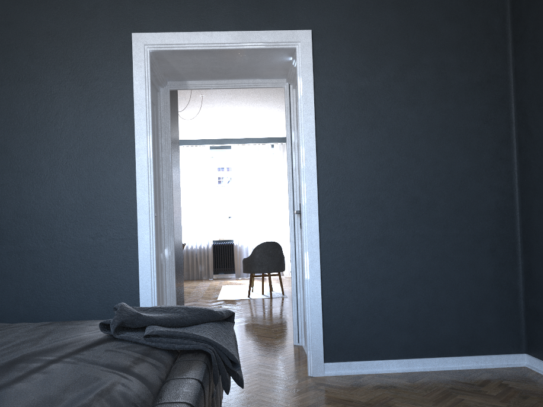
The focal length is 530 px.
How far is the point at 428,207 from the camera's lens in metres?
3.52

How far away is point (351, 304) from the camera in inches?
136

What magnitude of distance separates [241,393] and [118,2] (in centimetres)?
261

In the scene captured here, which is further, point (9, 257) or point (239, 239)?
point (239, 239)

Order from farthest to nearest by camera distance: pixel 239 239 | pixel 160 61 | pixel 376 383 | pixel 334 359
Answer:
pixel 239 239
pixel 160 61
pixel 334 359
pixel 376 383

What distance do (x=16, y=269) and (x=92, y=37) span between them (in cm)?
158

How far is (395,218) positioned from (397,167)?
1.12 ft

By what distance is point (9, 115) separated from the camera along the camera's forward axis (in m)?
3.40

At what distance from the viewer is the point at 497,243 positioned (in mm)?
3530

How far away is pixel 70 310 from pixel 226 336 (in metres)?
1.76

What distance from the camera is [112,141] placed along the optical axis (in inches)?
135

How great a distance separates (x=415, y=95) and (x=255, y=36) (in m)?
1.14

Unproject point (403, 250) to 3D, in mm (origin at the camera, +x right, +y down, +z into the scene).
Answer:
(880, 316, 3492)

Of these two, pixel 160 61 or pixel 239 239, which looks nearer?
pixel 160 61

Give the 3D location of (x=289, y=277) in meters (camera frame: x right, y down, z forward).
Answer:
(0.37, 1.50, 10.60)

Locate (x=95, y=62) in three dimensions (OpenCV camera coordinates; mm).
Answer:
(-1148, -920, 3452)

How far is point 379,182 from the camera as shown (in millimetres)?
3510

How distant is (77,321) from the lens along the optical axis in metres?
2.19

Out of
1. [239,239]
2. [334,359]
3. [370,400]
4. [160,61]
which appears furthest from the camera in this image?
[239,239]

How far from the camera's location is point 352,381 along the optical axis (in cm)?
326

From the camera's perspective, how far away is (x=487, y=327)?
3.50 meters

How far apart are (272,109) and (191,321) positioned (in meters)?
7.19

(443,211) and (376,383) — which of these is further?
(443,211)
